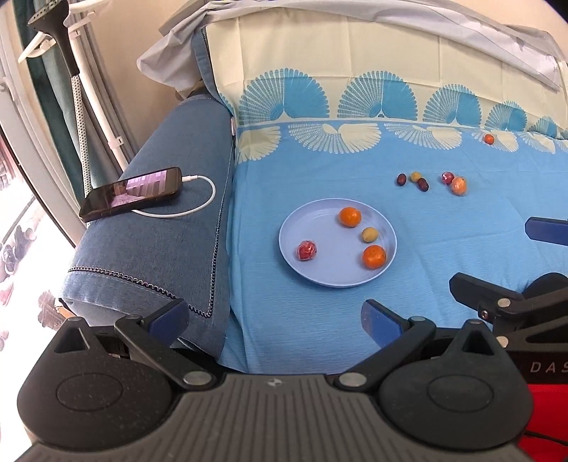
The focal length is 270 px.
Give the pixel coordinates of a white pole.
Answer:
(96, 103)

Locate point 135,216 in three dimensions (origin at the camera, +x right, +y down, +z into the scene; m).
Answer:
(-0.189, -0.028, 0.317)

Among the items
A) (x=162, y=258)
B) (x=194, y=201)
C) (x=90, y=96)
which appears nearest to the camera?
(x=162, y=258)

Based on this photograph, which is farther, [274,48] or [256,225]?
[274,48]

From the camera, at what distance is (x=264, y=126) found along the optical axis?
0.73 metres

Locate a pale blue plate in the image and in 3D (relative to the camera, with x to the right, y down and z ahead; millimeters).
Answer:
(327, 274), at (79, 57, 409)

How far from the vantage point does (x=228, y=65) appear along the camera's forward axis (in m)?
0.63

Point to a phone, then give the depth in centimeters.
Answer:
(131,192), 33.8 centimeters

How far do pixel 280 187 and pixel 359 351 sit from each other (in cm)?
39.1

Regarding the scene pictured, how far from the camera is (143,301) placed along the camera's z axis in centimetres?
24.9

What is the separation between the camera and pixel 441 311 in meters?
0.33

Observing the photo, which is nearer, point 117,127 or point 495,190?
point 495,190

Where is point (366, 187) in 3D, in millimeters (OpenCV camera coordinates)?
(199, -111, 554)

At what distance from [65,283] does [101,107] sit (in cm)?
64.6

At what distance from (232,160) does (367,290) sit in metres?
0.48

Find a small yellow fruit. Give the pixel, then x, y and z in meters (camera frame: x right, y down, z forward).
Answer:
[369,235], at (0.160, -0.005, 0.436)

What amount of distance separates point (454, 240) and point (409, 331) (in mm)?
444

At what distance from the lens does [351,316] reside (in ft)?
1.17

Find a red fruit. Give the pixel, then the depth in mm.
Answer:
(306,250), 420 mm

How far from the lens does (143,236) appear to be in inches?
11.84

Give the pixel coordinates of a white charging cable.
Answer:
[213,191]

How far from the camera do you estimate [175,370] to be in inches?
2.44

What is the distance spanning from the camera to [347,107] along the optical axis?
0.71 meters
